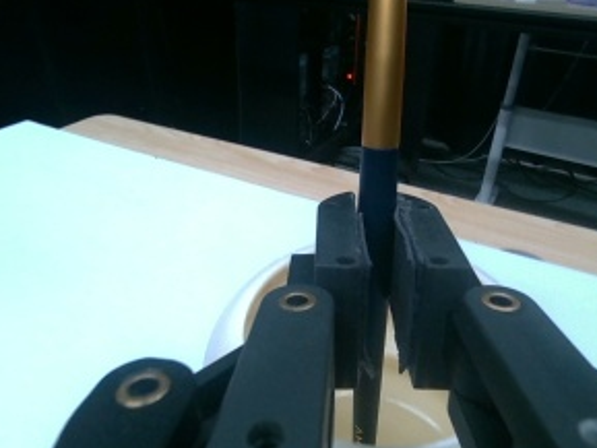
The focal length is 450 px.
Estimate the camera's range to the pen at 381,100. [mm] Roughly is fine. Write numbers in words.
eighty-nine millimetres
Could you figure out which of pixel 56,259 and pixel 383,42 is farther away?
pixel 56,259
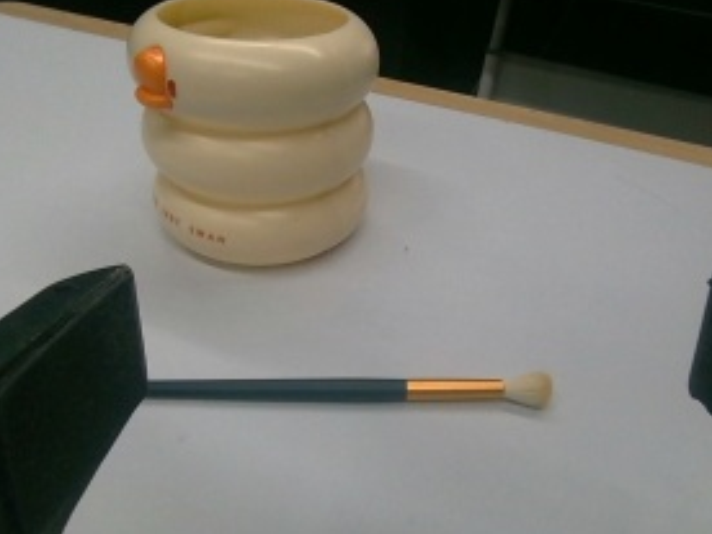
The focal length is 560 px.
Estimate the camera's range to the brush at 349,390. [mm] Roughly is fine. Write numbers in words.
one hundred ninety-nine millimetres
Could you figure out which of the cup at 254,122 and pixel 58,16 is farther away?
pixel 58,16
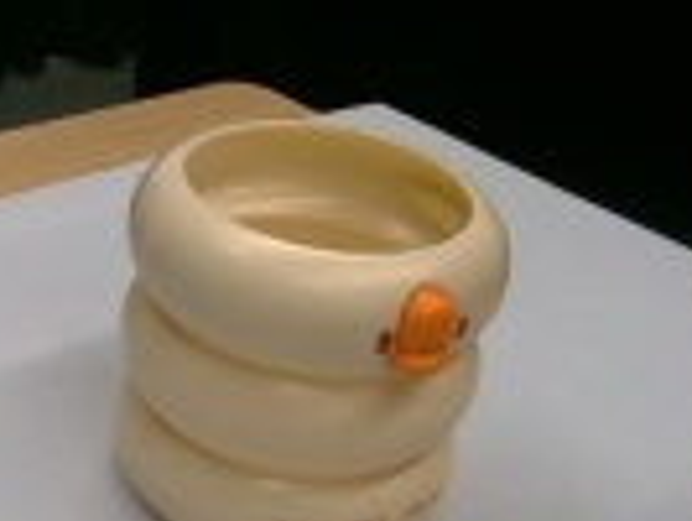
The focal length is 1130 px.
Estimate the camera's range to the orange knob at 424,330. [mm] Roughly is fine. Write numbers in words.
two hundred sixty-eight millimetres
